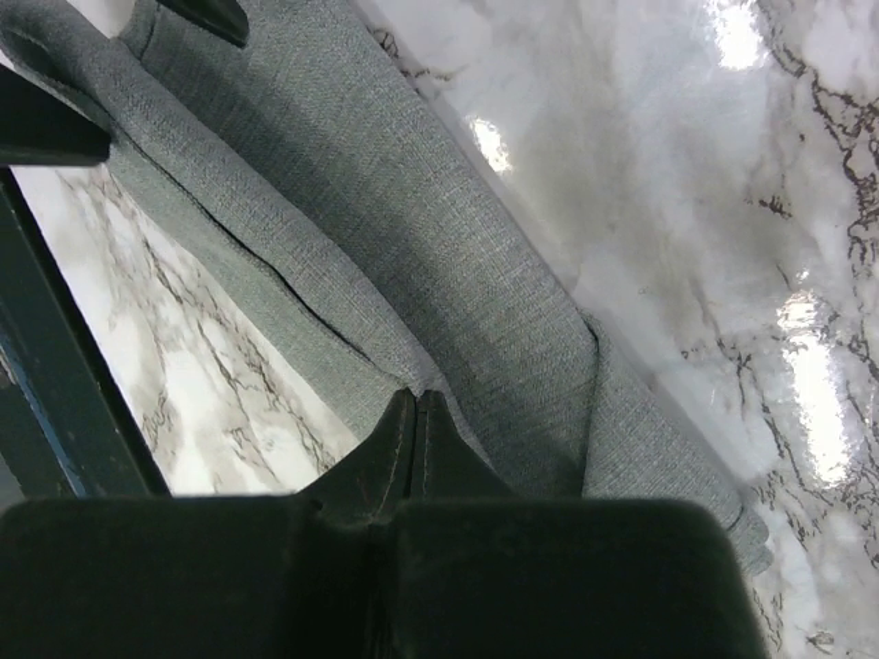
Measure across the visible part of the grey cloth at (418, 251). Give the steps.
Actual size ≈ 8.4 cm
Endpoints: (291, 364), (489, 189)
Apparent size = √((489 − 291)² + (364 − 189)²) = 264 px
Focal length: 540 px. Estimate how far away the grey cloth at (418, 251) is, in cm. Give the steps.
Distance from the camera = focal length × actual size / apparent size = 540 × 8.4 / 264 = 17.2 cm
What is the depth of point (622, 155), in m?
0.141
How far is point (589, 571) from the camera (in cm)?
3.1
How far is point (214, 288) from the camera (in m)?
0.218
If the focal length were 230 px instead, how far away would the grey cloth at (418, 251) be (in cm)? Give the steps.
Distance from the camera = focal length × actual size / apparent size = 230 × 8.4 / 264 = 7.3 cm
